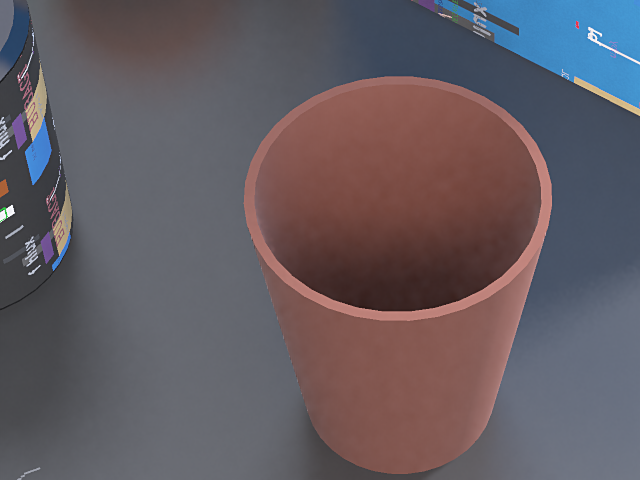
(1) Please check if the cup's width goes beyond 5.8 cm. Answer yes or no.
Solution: yes
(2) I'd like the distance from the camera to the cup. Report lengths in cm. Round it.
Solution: 67 cm, roughly.
